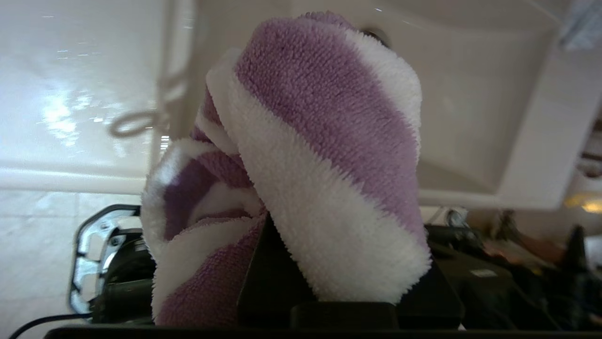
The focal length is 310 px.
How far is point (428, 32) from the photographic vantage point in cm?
53.7

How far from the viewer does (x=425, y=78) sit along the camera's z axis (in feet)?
1.85

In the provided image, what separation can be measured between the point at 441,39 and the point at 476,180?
10.81 inches

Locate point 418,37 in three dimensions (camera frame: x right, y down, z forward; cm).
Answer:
(20.6, -23.8, 53.3)

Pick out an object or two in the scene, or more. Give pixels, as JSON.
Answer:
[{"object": "cloth", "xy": [324, 156]}]

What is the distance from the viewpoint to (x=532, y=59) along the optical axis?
1.751 feet

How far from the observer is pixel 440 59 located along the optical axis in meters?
0.56

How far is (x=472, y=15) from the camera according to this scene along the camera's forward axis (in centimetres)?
53.9

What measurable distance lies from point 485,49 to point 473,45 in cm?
2.3

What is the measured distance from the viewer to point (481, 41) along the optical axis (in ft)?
1.83

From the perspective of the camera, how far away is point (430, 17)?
527 millimetres

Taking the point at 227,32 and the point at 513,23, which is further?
the point at 513,23

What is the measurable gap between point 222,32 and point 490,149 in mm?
525

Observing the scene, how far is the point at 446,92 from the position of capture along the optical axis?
0.58m

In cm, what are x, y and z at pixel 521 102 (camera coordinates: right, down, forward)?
(39.9, -12.9, 54.9)

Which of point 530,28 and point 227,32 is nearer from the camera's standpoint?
point 227,32

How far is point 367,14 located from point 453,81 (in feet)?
0.74

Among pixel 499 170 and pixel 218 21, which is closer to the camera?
pixel 218 21
